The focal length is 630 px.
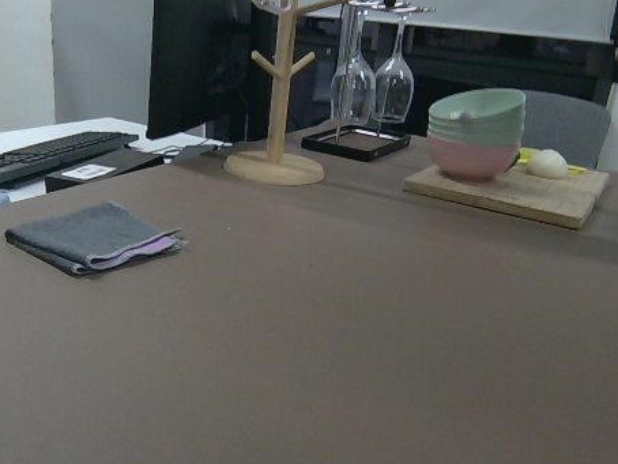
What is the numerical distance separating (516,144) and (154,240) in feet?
1.818

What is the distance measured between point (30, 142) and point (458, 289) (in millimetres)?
1107

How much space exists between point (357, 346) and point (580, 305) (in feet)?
0.791

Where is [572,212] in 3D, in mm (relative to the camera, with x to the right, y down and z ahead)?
(335, -24, 828)

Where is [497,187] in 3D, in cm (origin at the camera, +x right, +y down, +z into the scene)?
(26.6, -6.3, 91.3)

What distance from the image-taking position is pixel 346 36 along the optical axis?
1.121 meters

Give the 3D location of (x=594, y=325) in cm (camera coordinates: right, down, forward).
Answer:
(24.2, 8.0, 55.0)

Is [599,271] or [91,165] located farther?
[91,165]

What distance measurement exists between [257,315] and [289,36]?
0.492 m

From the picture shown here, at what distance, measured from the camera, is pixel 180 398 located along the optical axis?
1.265 feet

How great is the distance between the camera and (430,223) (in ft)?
2.555

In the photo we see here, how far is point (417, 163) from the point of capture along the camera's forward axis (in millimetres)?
1087

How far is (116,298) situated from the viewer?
50.3cm

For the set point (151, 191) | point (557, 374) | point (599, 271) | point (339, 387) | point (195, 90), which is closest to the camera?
point (339, 387)

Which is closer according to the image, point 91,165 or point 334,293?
point 334,293

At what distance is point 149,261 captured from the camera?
0.578 metres

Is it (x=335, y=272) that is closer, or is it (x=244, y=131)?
(x=335, y=272)

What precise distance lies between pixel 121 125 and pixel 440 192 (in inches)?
40.11

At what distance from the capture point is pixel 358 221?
0.756m

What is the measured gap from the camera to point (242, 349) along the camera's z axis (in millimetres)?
449

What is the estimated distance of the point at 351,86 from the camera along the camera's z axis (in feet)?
3.694

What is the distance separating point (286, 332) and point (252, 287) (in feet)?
0.270

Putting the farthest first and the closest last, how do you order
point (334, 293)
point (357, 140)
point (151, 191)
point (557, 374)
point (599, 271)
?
point (357, 140) → point (151, 191) → point (599, 271) → point (334, 293) → point (557, 374)
